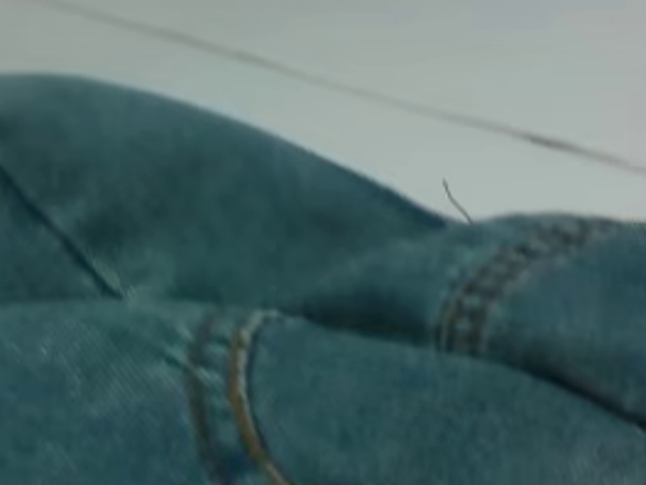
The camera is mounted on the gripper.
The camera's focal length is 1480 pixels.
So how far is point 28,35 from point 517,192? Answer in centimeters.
approx. 19.6 centimetres

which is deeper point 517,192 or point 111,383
point 517,192

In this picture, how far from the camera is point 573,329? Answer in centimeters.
approx. 25.3 centimetres

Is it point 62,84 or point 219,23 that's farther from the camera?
point 219,23

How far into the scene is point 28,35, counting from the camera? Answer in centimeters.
approx. 52.7 centimetres

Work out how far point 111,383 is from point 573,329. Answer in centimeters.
approx. 7.9 centimetres

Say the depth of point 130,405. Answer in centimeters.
approx. 24.9 centimetres

